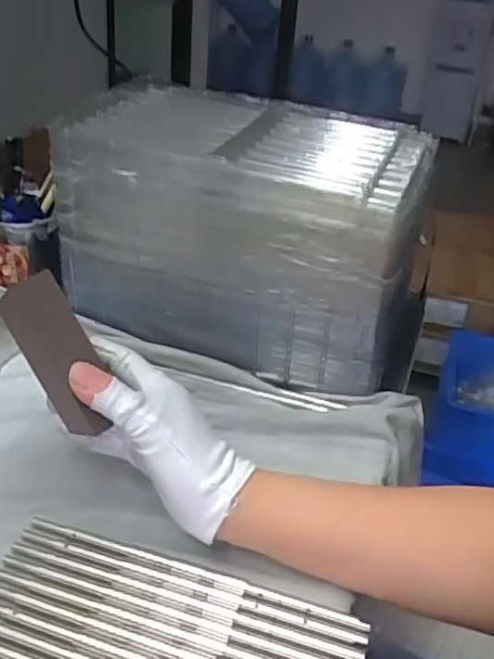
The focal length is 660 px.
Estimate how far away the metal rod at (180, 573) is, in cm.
39.1
